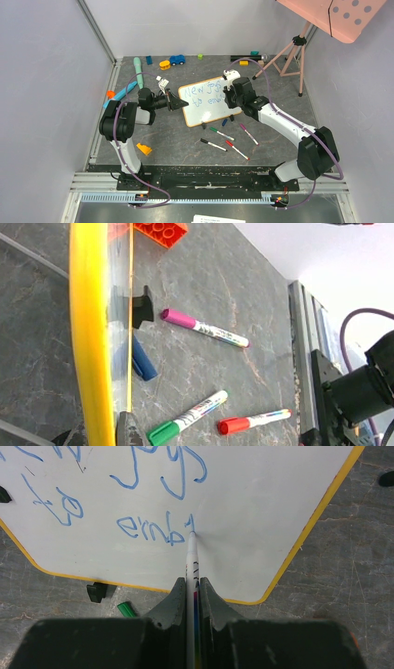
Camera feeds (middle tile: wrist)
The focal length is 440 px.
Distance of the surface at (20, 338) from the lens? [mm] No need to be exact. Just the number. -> 277
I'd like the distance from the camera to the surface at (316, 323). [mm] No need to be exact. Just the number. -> 805
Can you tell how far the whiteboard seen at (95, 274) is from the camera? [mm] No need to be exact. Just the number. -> 75
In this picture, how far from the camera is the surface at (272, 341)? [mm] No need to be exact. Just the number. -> 612
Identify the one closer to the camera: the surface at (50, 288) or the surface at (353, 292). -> surface at (50, 288)
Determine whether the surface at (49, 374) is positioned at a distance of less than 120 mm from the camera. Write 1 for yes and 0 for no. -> 0
